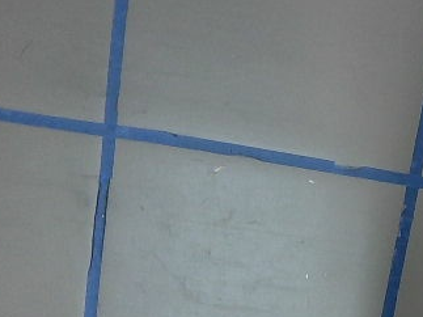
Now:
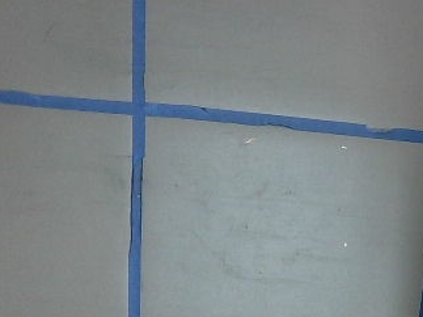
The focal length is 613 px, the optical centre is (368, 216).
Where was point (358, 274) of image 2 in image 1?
[317, 306]
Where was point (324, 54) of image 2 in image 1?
[297, 90]
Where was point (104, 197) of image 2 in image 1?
[67, 215]
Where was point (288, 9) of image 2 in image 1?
[265, 45]
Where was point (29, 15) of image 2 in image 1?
[5, 30]
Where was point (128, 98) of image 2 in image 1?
[100, 120]
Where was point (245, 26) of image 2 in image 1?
[222, 58]
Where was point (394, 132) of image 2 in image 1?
[361, 170]
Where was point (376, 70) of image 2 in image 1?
[347, 109]
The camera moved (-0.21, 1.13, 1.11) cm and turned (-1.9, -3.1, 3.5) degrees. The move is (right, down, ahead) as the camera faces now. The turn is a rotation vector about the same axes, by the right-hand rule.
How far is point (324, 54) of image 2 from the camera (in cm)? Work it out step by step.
Same point in image 1: (297, 90)
Lens distortion: small
Without the rotation = (297, 90) rotated by (1.9, 3.1, -3.5) degrees = (322, 73)
Shift in y = 73 - 54 = 19 px
Pixels from centre = 73 - 216 = -143 px
Depth = (focal length · move down - pixels from centre · move ahead) / shift = (613 · 1.13 - (-143) · 1.11) / 19 = (692.69 - (-158.73)) / 19 = 851.42 / 19 = 44.8 cm
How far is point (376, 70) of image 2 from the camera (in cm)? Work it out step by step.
Same point in image 1: (347, 109)
Lens distortion: small
Without the rotation = (347, 109) rotated by (1.9, 3.1, -3.5) degrees = (373, 88)
Shift in y = 88 - 70 = 18 px
Pixels from centre = 88 - 216 = -128 px
Depth = (focal length · move down - pixels from centre · move ahead) / shift = (613 · 1.13 - (-128) · 1.11) / 18 = (692.69 - (-142.08)) / 18 = 834.77 / 18 = 46.4 cm
